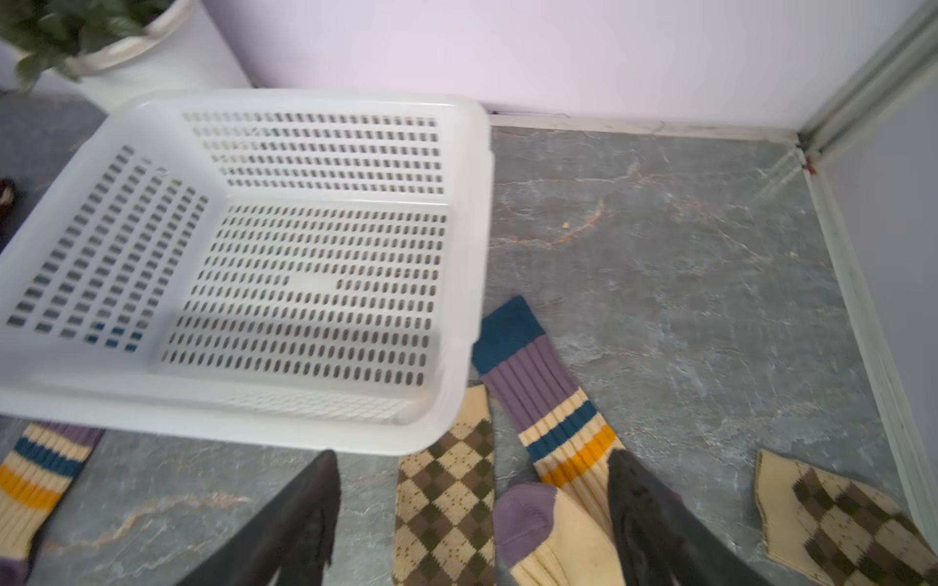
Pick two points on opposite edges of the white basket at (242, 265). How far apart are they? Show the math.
Physical span ≈ 27.0 cm
Edge pixels: (230, 440), (255, 89)
Span in the image = sqrt((255 - 230)^2 + (440 - 89)^2) = 352 px
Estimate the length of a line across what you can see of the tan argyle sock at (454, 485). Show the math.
Physical span ≈ 7.5 cm
Edge pixels: (397, 485), (494, 485)
Span in the image = 494 - 397 = 97 px
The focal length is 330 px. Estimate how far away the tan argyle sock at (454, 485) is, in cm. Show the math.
Depth = focal length * physical span / span in the image = 330 * 7.5 / 97 = 25.5 cm
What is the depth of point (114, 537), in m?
0.264
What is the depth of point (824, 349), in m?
0.289
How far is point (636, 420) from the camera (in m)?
0.276
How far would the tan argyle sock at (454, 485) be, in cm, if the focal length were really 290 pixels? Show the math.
Depth = focal length * physical span / span in the image = 290 * 7.5 / 97 = 22.4 cm
